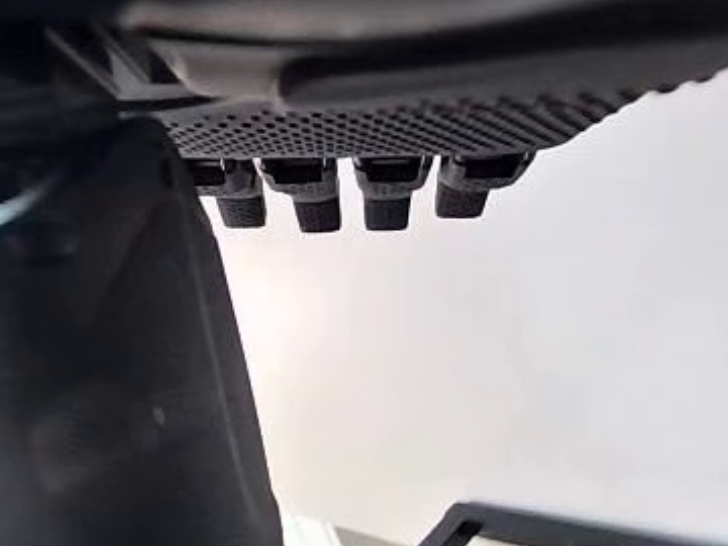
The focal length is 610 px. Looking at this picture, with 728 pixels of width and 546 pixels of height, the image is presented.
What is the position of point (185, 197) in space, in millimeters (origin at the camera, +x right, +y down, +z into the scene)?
(-15, -6, 51)

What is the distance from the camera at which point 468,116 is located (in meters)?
0.06

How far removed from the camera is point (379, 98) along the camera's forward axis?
4.9cm

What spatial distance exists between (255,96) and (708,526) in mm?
480

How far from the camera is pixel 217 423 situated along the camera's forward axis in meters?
0.05

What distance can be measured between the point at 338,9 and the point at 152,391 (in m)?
0.03

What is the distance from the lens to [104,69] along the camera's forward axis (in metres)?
0.05

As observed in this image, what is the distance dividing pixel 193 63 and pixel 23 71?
1.2 centimetres

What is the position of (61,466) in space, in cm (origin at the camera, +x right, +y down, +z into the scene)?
(-2.3, 1.5, 4.4)

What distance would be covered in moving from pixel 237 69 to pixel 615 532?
52.5 cm

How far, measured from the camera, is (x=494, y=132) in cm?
7.4

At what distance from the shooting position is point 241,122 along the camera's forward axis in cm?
6.2

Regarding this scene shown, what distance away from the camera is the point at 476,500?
576 mm

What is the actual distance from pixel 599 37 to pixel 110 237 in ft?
0.12

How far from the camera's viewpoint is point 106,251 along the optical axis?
0.04m

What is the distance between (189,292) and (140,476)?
0.02 m

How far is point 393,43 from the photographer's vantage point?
0.143ft

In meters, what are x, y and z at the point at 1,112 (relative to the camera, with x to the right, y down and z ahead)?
(-0.025, -0.011, 0.040)
